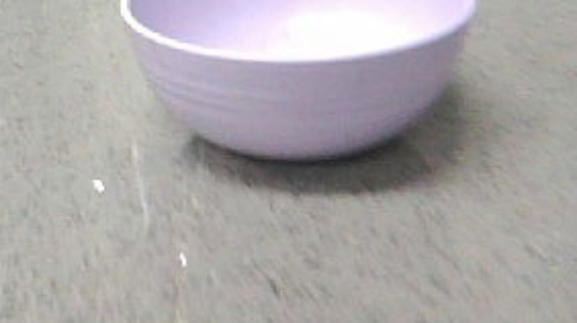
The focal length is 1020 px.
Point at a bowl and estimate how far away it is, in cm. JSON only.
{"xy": [277, 78], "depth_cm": 33.6}
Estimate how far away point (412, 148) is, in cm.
39.7
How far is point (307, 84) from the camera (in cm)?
33.7
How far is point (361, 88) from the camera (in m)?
0.342
